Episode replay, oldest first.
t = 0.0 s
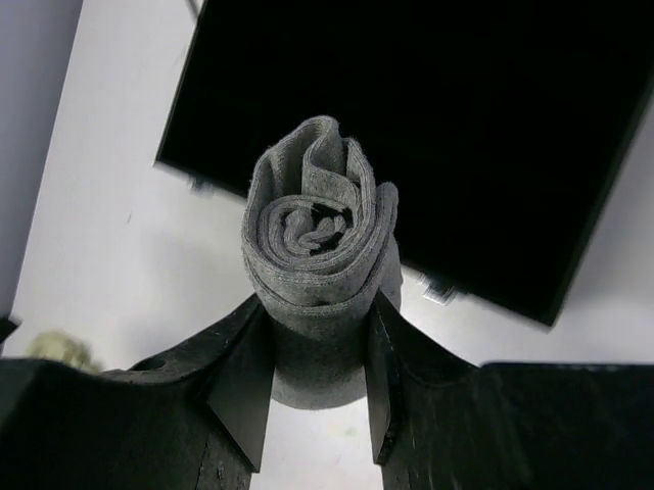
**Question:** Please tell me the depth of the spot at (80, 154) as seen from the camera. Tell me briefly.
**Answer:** It's 21.8 inches away.

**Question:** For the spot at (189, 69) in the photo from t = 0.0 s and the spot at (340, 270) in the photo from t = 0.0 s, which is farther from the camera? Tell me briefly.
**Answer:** That would be the spot at (189, 69) in the photo from t = 0.0 s.

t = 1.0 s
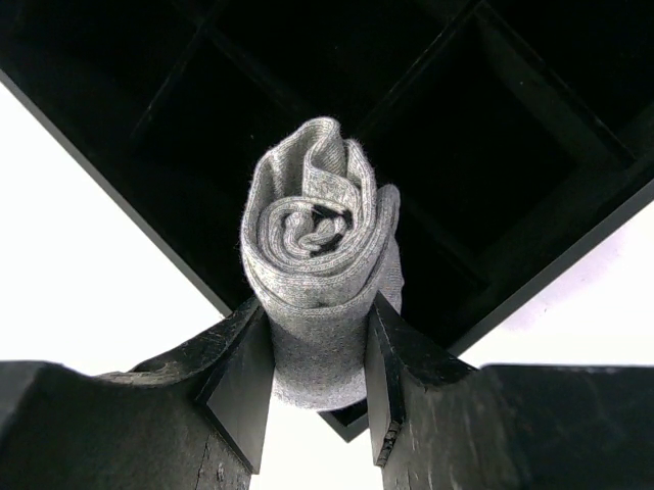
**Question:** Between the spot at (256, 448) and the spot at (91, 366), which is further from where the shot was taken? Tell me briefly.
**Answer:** I'd go with the spot at (91, 366).

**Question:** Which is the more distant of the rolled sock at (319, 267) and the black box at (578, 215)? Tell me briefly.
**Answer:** Probably the black box.

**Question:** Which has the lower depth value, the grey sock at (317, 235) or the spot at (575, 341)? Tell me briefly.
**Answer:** The grey sock at (317, 235) is nearer.

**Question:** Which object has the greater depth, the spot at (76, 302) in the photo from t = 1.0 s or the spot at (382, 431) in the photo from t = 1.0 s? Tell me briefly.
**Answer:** The spot at (76, 302) in the photo from t = 1.0 s, it's more distant.

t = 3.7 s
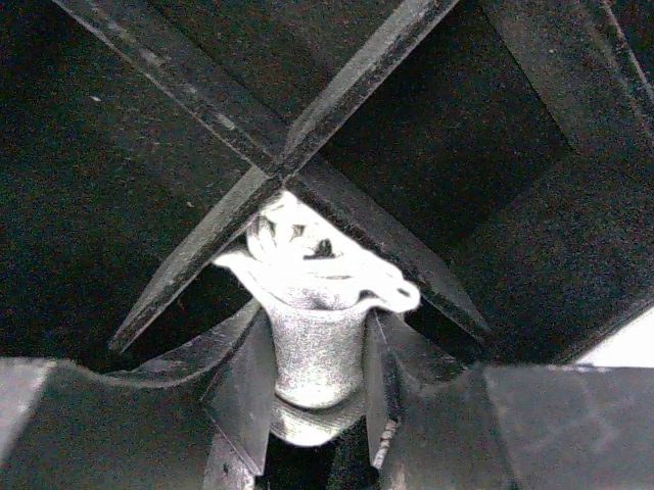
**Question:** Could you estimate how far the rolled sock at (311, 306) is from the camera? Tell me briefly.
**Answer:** 4.5 inches from the camera.

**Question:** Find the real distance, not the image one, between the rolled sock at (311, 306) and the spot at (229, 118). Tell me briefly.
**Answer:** Straight line: 2.2 inches.

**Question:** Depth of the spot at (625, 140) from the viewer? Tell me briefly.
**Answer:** Depth: 4.4 inches.

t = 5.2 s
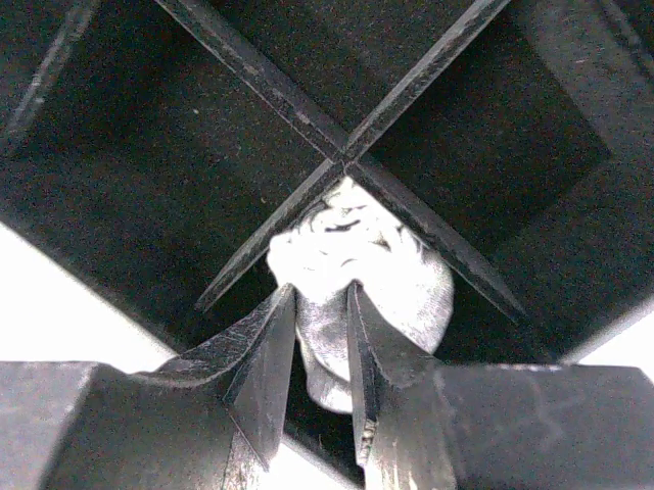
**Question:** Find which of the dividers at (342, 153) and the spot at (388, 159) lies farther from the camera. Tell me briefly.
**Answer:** I think the spot at (388, 159).

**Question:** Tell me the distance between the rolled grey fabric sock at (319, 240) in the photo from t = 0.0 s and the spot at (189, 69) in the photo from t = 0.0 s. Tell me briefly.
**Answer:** Estimated: 12.7 inches.

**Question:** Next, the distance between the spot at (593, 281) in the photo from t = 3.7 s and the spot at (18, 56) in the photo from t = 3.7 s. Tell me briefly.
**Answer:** Somewhere around 7.5 inches.

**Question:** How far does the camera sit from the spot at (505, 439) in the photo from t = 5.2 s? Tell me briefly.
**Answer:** The depth is 1.2 inches.

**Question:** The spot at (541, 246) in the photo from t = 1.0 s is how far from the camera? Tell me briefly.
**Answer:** Roughly 5.8 inches.

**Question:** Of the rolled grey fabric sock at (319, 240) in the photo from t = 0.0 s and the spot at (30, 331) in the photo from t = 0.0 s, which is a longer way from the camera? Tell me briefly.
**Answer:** Farther: the spot at (30, 331) in the photo from t = 0.0 s

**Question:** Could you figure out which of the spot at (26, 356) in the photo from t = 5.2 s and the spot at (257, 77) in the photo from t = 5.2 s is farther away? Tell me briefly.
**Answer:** The spot at (26, 356) in the photo from t = 5.2 s is further.

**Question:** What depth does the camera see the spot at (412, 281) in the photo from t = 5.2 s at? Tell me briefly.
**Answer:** The spot at (412, 281) in the photo from t = 5.2 s sits about 5.7 inches away.

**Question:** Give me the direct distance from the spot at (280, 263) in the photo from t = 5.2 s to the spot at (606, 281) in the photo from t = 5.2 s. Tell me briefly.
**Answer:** 4.2 inches

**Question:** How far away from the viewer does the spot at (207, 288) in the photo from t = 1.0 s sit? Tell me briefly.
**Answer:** 7.0 inches from the camera.

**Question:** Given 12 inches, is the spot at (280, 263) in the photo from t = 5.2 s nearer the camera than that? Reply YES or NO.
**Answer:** YES

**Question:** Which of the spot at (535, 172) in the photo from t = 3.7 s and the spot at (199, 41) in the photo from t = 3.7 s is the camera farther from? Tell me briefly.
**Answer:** Farther: the spot at (535, 172) in the photo from t = 3.7 s

